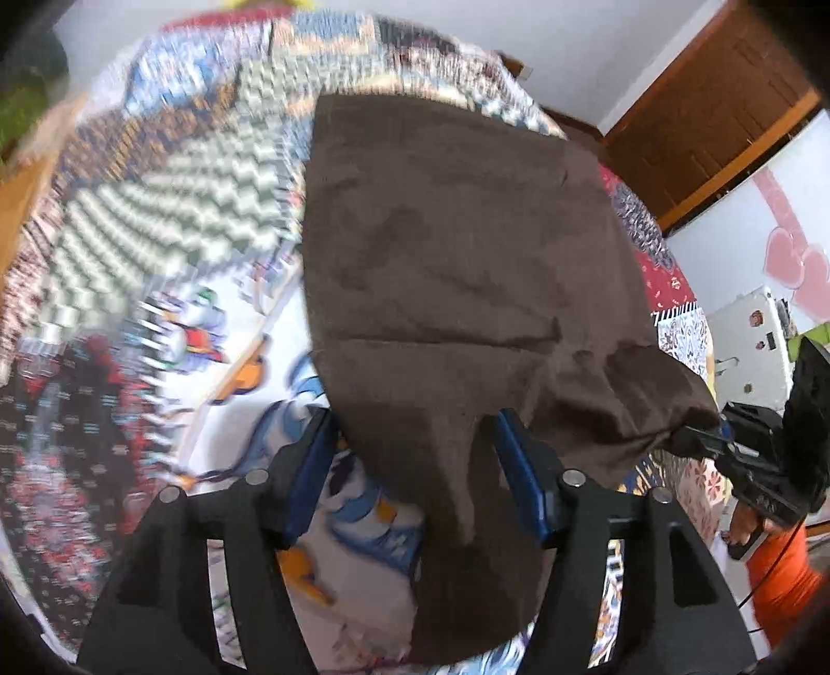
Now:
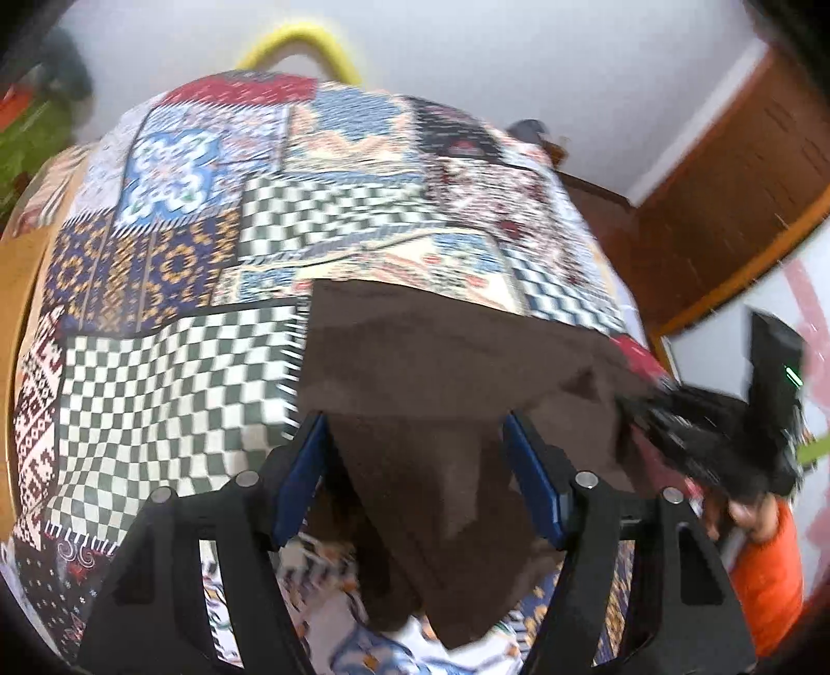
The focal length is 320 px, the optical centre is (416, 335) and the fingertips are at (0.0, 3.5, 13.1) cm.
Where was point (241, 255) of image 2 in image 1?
[240, 109]
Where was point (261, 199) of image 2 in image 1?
[256, 72]
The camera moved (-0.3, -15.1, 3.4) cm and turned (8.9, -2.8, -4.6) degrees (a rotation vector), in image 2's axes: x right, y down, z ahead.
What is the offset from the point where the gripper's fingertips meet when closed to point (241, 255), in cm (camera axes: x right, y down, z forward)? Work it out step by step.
Match in image 1: (240, 109)
Lens distortion: too large to triangulate
Estimated depth ≈ 25.5 cm
Right of the camera ≈ -16.0 cm
Down from the camera ≈ -7.3 cm
From the fingertips = (right, down, depth) − fingertips = (-16.0, -7.3, 25.5) − (0.0, 3.5, 13.1) = (-16.0, -10.8, 12.4) cm
Between the fingers? no
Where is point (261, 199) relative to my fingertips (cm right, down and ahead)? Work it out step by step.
Match in image 1: (256, 72)
Lens distortion: too large to triangulate
Estimated depth ≈ 26.5 cm
Right of the camera ≈ -15.1 cm
Down from the camera ≈ -13.3 cm
From the fingertips = (right, down, depth) − fingertips = (-15.1, -13.3, 26.5) − (0.0, 3.5, 13.1) = (-15.1, -16.8, 13.4) cm
Between the fingers? no
